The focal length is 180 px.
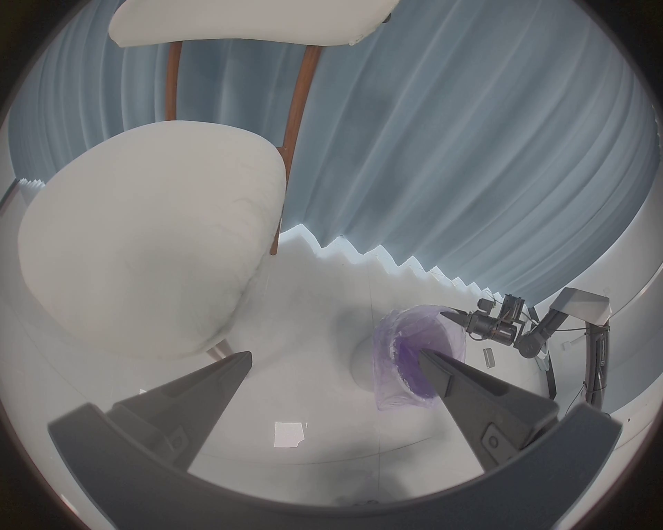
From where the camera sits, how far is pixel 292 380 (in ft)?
1.46

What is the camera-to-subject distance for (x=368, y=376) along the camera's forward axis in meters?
0.52

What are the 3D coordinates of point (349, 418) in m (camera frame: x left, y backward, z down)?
(-0.054, -0.426, 0.452)

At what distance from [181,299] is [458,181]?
0.75 metres

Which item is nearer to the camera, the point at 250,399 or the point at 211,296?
the point at 211,296

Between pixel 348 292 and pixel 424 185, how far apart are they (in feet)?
1.57

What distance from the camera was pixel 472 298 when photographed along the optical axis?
1.00m

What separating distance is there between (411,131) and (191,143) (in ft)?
1.77

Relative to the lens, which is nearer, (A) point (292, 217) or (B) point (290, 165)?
(B) point (290, 165)

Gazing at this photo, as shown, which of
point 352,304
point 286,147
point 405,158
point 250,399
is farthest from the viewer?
point 352,304

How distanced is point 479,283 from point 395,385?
1.13 metres

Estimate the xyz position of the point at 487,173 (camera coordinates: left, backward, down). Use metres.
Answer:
(-0.501, -0.421, -0.296)

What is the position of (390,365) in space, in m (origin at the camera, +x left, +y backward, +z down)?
(-0.120, -0.324, 0.203)

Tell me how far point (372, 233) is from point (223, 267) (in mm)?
625

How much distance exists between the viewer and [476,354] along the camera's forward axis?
74.0 centimetres

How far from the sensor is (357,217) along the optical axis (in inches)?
27.54

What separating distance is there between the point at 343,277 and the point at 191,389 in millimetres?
674

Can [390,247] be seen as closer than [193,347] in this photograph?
No

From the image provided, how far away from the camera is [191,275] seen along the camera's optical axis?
100 millimetres

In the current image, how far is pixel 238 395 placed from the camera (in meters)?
0.37

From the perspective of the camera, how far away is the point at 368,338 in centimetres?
60.3

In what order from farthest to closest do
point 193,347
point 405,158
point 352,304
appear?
point 352,304, point 405,158, point 193,347

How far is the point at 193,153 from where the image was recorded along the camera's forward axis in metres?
0.17
